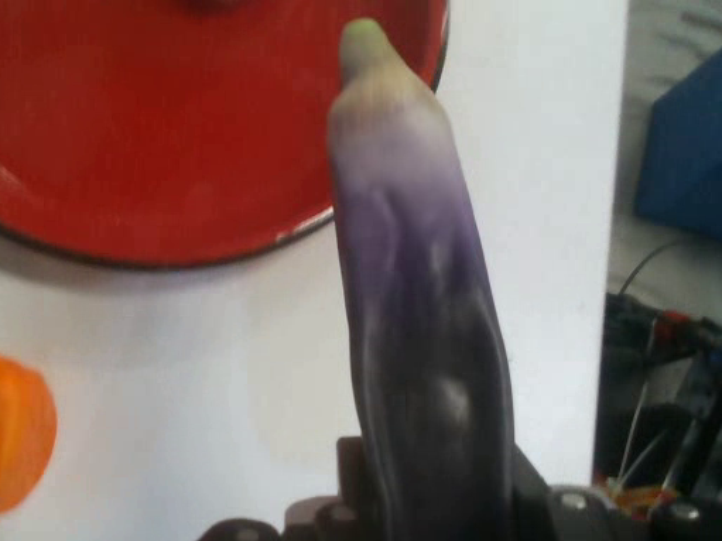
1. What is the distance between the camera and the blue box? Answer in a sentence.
In this image, the depth of the blue box is roughly 100.8 cm.
